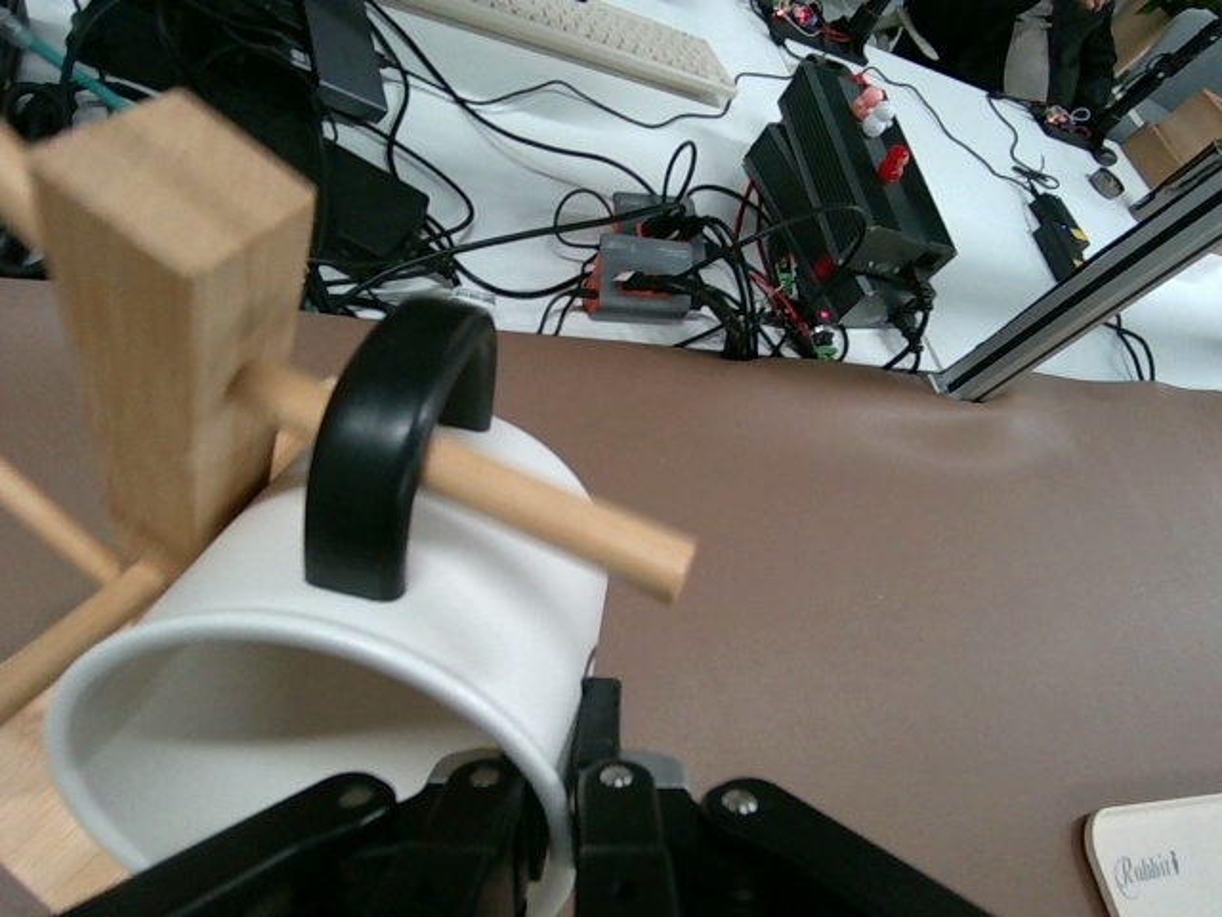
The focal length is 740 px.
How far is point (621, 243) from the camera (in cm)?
61.6
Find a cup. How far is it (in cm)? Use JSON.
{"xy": [260, 682], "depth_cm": 16.9}
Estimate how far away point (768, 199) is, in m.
0.819
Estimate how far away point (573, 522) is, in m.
0.114
